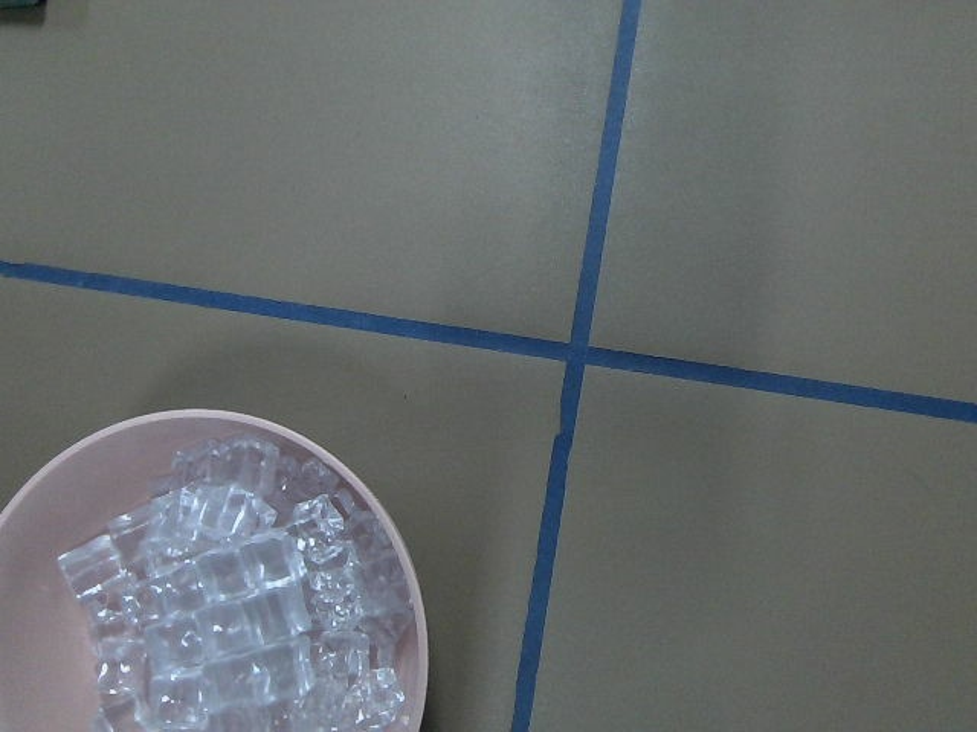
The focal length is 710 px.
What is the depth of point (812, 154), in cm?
38.8
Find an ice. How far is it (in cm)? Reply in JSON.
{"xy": [89, 565], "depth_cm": 34.1}
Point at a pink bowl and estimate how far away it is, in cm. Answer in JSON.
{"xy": [96, 479], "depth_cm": 32.6}
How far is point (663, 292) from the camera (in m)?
0.386
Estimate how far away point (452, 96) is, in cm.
40.7
